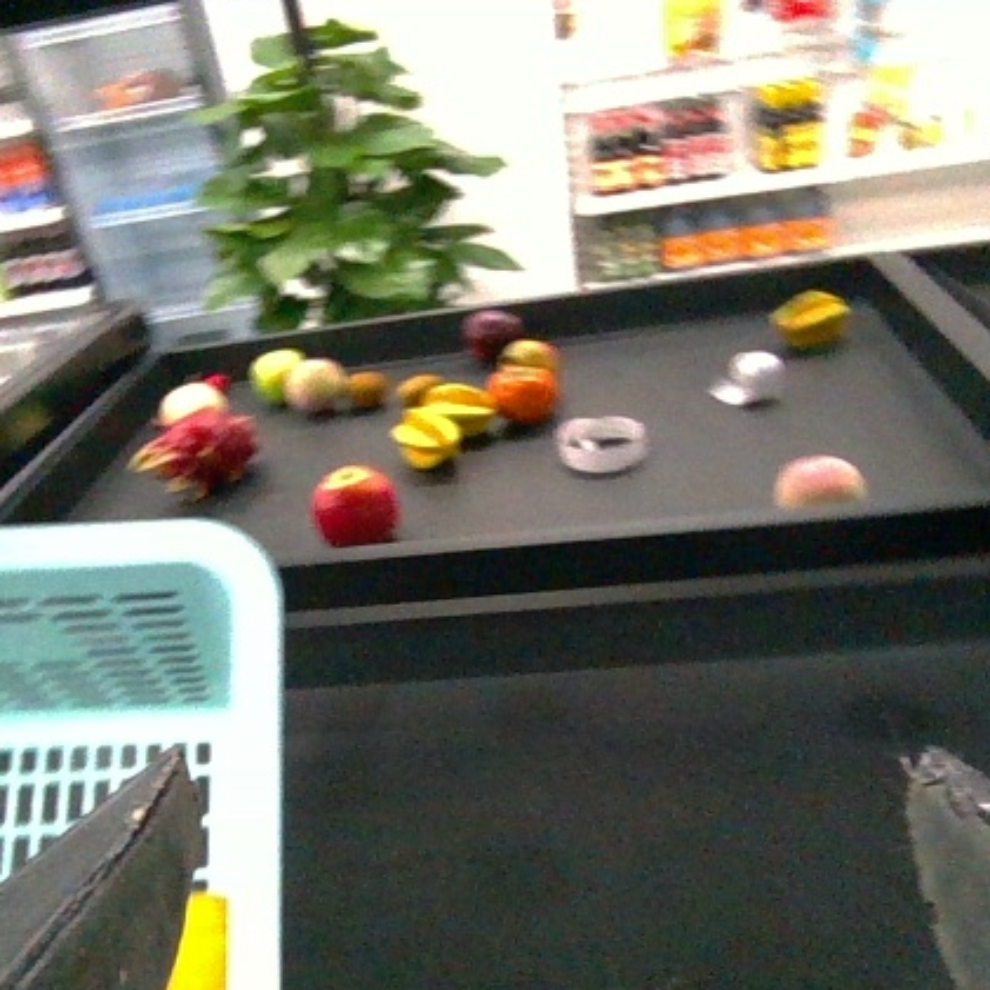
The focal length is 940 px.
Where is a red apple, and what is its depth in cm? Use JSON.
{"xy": [353, 504], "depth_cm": 102.1}
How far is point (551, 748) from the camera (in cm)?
73.3
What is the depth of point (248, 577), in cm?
36.4
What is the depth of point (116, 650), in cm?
43.0
